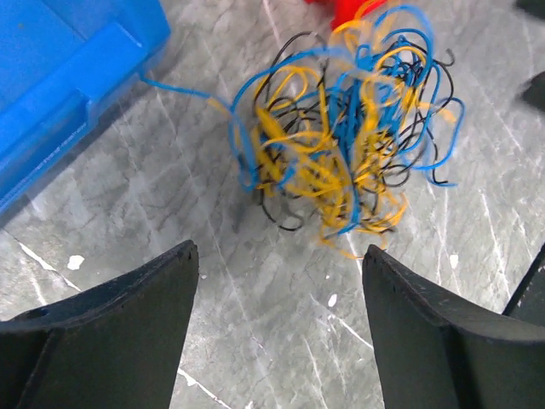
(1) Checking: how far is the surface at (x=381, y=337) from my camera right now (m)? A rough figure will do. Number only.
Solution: 0.11
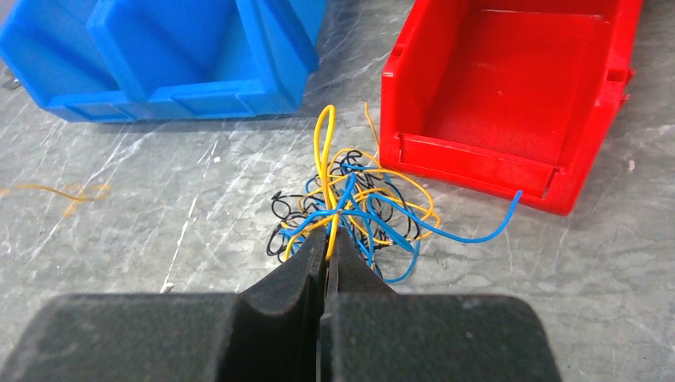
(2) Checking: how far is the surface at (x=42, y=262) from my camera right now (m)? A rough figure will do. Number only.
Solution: 0.37
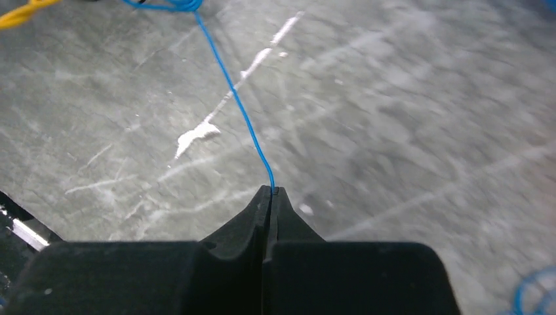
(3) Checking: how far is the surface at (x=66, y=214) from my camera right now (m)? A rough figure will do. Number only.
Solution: 0.19
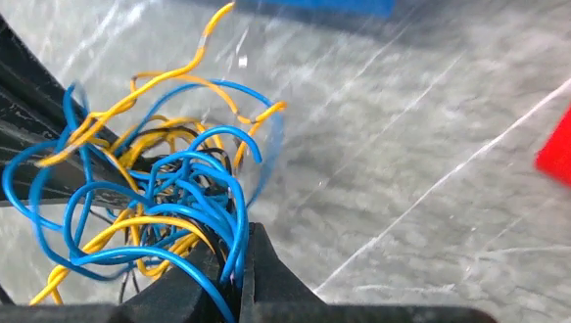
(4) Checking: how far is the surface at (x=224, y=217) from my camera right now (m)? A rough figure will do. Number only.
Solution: 0.13
